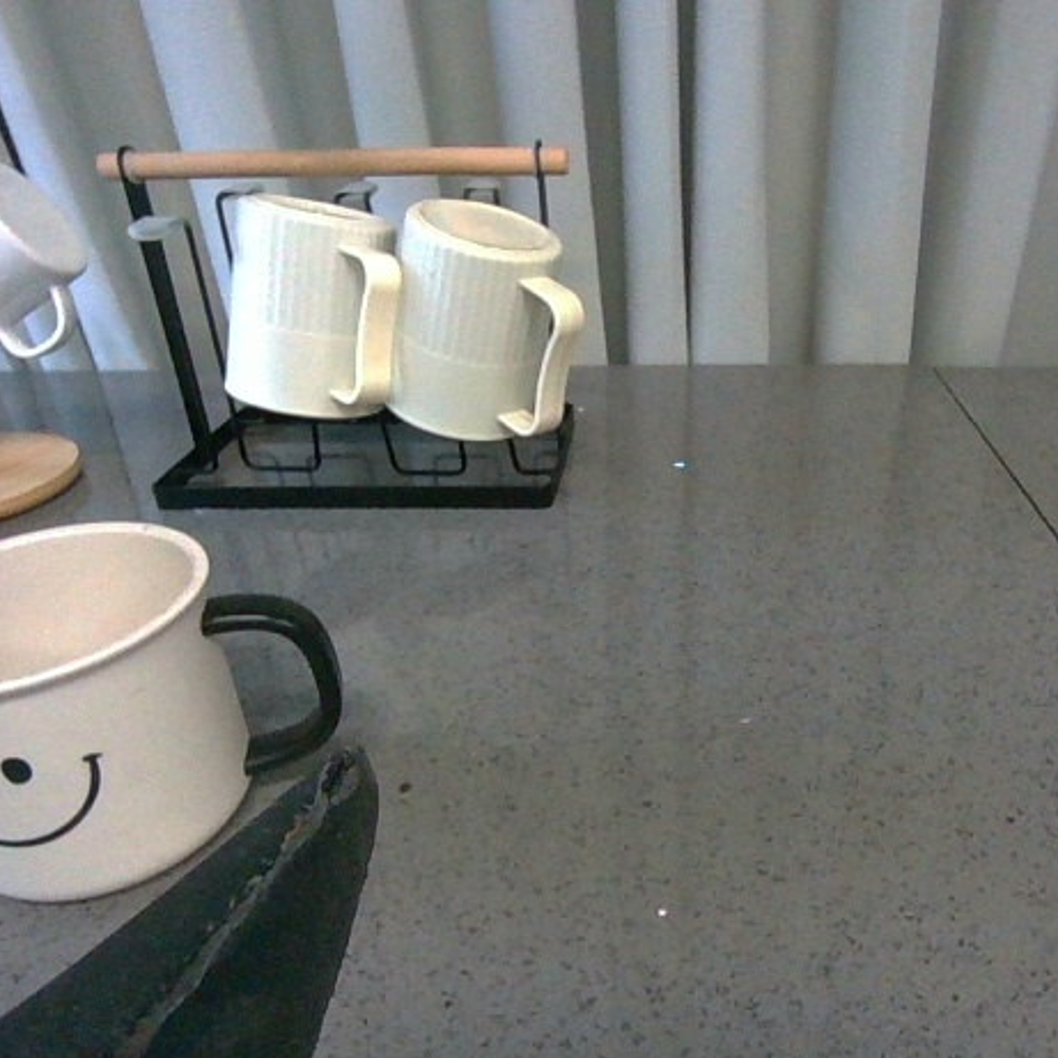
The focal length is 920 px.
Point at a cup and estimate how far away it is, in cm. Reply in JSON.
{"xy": [67, 698], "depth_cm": 23.8}
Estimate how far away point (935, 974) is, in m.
0.255
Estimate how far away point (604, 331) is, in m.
0.723
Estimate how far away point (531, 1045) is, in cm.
23.8
